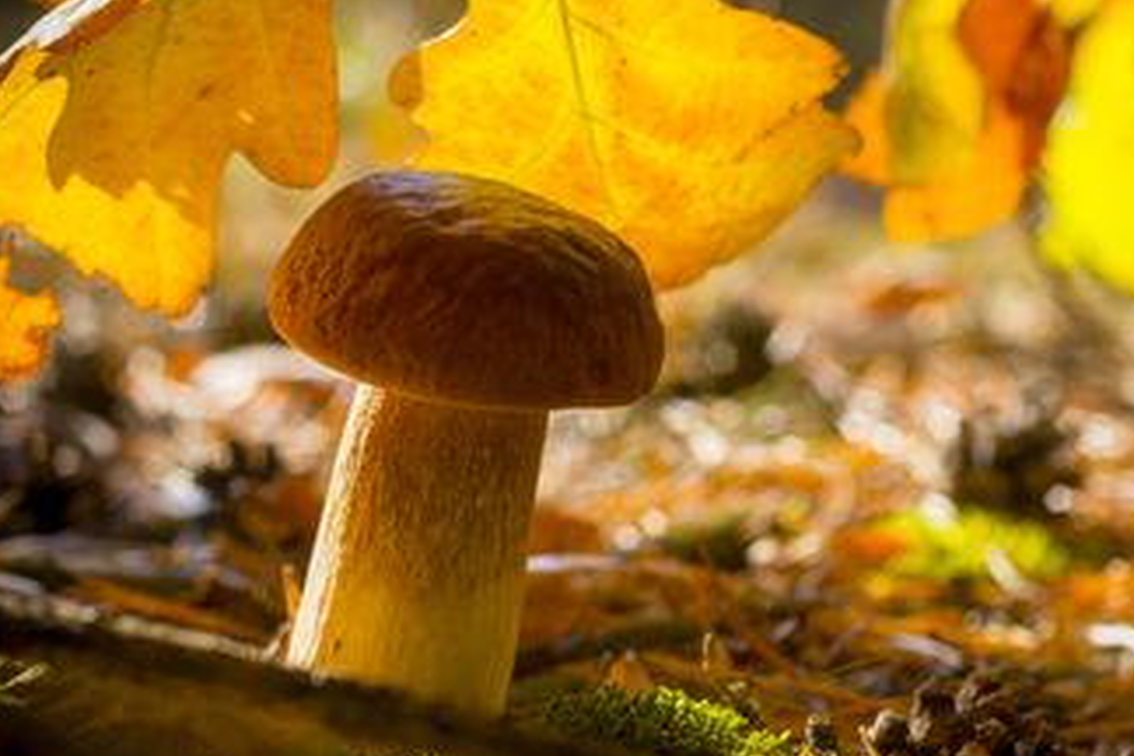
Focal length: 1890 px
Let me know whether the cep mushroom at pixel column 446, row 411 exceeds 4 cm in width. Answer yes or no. Yes.
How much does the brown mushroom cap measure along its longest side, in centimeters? Roughly 7.1 cm.
